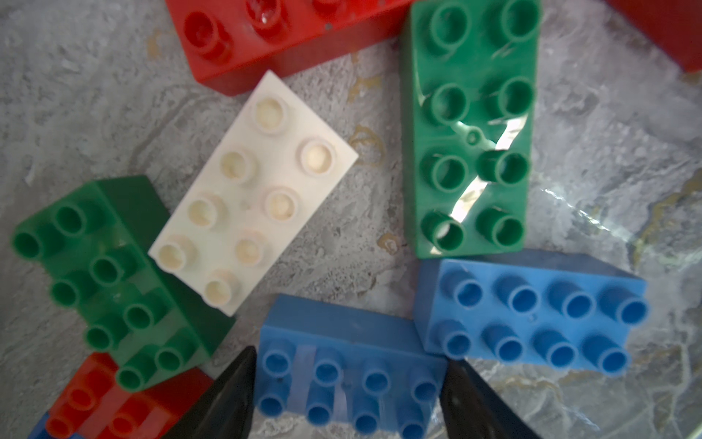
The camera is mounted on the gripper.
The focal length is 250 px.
Please tell me how far I should go up or down in the gripper's own frame to center on the blue brick @ x=333, y=331. Use centimetres. -> up: 1.7 cm
For alignment with the white brick @ x=250, y=190, would you move the gripper left or right? -> left
How far do I shift left or right to line up with the blue brick @ x=333, y=331 (centimetres)? -> left: 0.5 cm
camera image wise should i go up or down to be aiming at the white brick @ x=250, y=190 -> up
